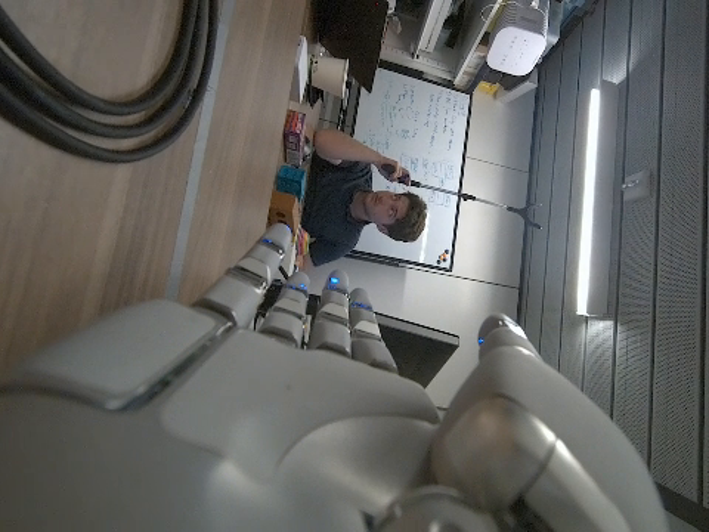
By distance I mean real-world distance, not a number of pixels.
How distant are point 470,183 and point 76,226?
254.6cm

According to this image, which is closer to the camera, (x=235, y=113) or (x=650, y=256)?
(x=235, y=113)

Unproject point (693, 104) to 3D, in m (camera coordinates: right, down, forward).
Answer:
(1.521, -0.672, 1.298)

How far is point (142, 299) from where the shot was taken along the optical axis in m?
0.229

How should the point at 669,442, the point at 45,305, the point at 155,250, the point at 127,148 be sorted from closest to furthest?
1. the point at 45,305
2. the point at 127,148
3. the point at 155,250
4. the point at 669,442

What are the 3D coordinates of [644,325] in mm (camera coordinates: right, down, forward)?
(1383, 263, 1386)

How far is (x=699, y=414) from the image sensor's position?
1.112 meters

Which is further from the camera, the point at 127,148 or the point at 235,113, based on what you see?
the point at 235,113

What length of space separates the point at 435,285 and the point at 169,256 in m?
2.229

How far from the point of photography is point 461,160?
7.288 feet

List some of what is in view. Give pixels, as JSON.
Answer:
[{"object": "cable", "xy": [79, 67]}]

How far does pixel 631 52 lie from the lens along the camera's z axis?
167.5 centimetres

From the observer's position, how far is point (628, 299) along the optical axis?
1485mm

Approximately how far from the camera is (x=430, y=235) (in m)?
2.171

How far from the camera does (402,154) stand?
218.9 cm

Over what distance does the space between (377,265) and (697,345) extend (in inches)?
67.32

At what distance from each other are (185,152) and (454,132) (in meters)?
2.281

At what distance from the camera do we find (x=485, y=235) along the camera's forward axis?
2416mm
